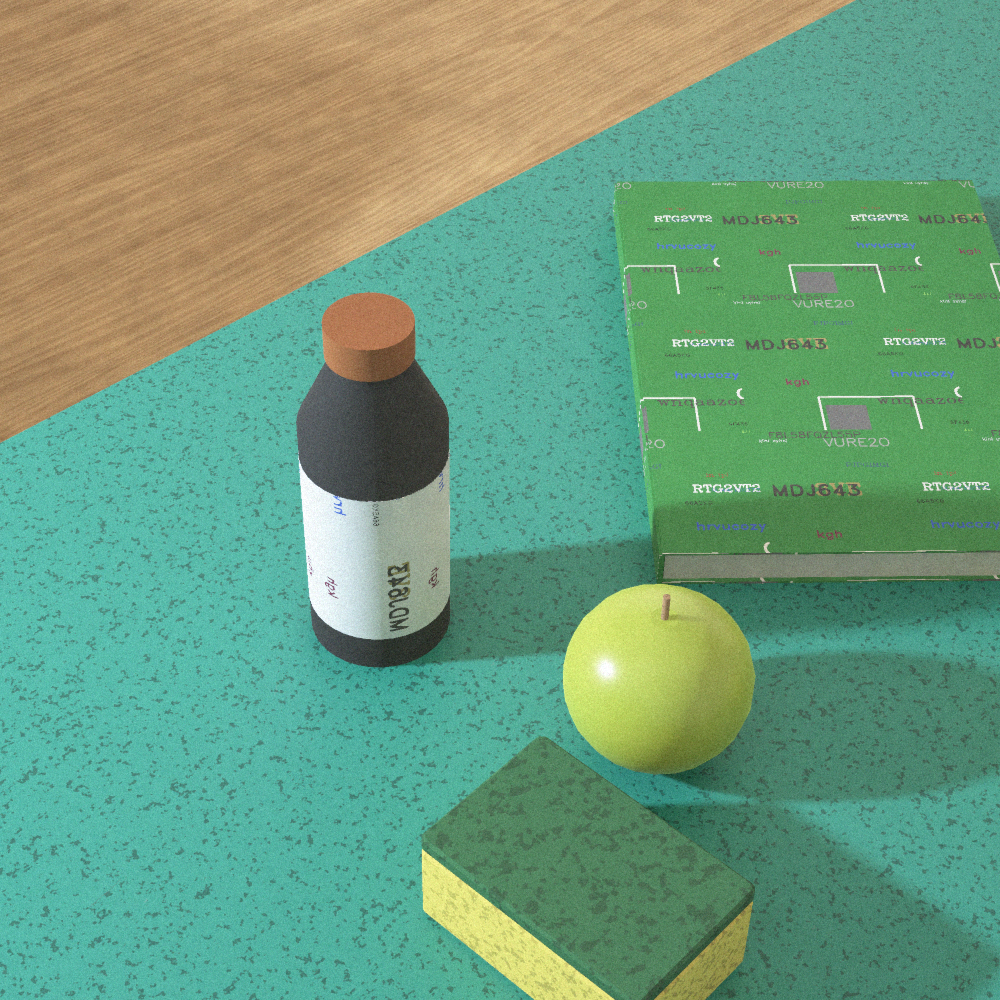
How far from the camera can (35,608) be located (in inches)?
28.65

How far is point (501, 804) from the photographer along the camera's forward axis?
615 millimetres

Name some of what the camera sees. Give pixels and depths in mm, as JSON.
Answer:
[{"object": "book", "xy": [814, 378], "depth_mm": 804}]

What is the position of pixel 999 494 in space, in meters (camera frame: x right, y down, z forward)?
(0.192, -0.002, 0.755)

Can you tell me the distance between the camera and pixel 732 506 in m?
0.749

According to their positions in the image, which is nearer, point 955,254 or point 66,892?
point 66,892

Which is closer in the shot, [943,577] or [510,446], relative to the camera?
[943,577]

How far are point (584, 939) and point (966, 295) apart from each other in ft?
1.270

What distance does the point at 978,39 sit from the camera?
103.4 cm

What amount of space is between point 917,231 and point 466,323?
208 millimetres

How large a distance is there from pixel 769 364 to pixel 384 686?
0.224m

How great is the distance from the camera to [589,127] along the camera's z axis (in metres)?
2.238

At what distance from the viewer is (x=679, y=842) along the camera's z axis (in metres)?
0.605

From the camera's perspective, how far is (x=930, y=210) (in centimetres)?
89.2

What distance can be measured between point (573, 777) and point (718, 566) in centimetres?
14.4

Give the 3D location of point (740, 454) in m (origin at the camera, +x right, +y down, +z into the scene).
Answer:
(0.094, -0.018, 0.770)

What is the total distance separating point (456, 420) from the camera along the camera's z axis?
0.808 metres
